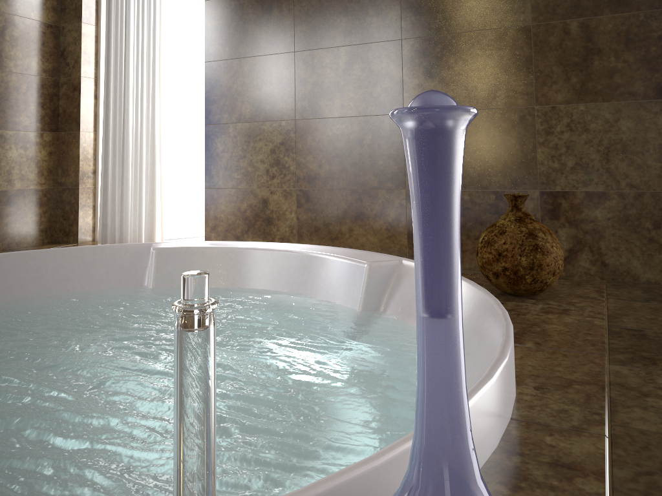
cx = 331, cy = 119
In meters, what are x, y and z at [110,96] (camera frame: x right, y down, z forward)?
(-1.36, -0.14, 3.44)

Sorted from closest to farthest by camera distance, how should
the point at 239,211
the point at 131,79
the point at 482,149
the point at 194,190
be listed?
the point at 482,149, the point at 239,211, the point at 131,79, the point at 194,190

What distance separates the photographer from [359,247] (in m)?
2.70

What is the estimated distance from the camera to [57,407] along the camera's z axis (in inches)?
37.3

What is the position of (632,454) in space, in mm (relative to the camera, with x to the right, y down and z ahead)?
(499, 555, 924)

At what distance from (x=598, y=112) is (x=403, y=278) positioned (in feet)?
4.07

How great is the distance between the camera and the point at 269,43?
3.00 m

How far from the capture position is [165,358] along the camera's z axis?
1191 millimetres

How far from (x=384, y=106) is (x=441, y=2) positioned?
551mm

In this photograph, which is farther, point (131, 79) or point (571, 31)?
point (131, 79)

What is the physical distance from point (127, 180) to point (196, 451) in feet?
10.5

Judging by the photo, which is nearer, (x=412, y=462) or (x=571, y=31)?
(x=412, y=462)

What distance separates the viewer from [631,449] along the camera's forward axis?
3.09ft

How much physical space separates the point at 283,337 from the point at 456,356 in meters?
1.11

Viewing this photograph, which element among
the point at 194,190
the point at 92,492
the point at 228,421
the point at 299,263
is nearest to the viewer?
the point at 92,492

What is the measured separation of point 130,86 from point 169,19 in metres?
0.83

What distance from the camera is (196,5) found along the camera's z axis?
162 inches

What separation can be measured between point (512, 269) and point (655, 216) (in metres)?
1.07

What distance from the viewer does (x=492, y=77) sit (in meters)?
2.47

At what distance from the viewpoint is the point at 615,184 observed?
224 centimetres

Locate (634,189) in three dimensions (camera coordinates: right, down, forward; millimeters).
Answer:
(1199, 277, 2207)

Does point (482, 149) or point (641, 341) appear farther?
point (482, 149)

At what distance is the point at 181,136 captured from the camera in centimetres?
399
